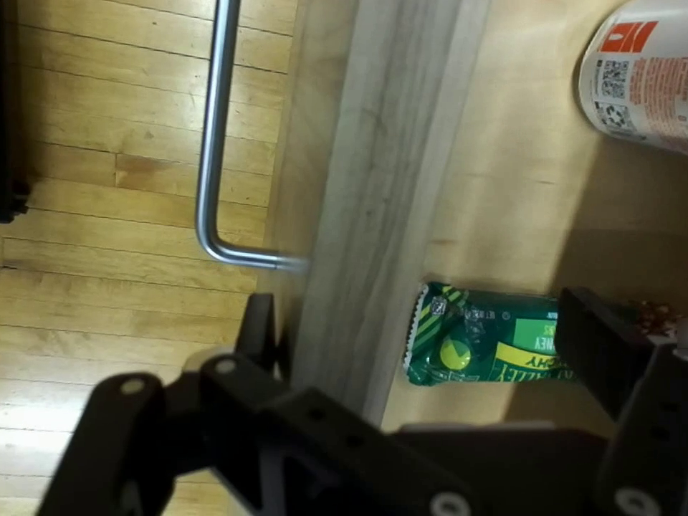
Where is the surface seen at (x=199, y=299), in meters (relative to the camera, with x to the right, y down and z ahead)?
(-0.273, 0.078, 0.981)

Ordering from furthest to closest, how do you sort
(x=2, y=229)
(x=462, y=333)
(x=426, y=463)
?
1. (x=2, y=229)
2. (x=462, y=333)
3. (x=426, y=463)

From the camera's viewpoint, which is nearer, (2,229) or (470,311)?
(470,311)

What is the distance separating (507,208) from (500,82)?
0.051 meters

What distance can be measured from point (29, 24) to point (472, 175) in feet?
2.764

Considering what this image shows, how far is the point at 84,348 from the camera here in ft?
3.183

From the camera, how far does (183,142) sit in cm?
88.1

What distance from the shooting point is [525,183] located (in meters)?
0.222

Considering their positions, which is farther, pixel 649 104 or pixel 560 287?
pixel 560 287

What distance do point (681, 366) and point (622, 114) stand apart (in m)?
0.114

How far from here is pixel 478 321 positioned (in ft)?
0.715

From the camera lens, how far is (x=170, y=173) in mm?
894

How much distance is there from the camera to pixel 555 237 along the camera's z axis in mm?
232

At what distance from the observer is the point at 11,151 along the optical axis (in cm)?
78.4

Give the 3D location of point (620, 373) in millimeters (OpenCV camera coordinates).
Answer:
(68, 29, 133)

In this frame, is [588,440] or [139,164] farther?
[139,164]

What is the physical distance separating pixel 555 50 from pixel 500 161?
0.148 ft

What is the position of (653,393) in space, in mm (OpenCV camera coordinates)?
(57, 25, 100)

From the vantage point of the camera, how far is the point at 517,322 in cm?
22.0

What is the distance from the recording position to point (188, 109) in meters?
0.864

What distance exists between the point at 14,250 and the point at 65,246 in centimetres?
8.4

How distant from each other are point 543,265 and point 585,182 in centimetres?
3.9

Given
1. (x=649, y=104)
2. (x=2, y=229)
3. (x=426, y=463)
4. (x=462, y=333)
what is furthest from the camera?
(x=2, y=229)
